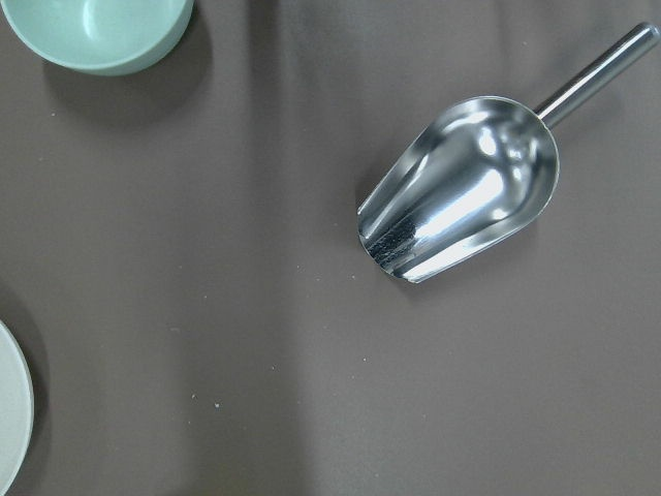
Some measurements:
Euclidean point (322, 367)–the metal scoop @ (465, 191)	16.7 centimeters
Euclidean point (493, 452)–point (367, 426)	9.5 centimeters
Euclidean point (317, 323)–point (483, 243)	13.5 centimeters
Euclidean point (128, 239)–point (369, 256)	18.7 centimeters
camera depth of the metal scoop @ (465, 191)	34.2 centimeters
point (322, 367) camera range	36.2 centimeters
point (367, 426) distance from lens	35.9 centimeters
point (369, 256) observed depth	36.4 centimeters
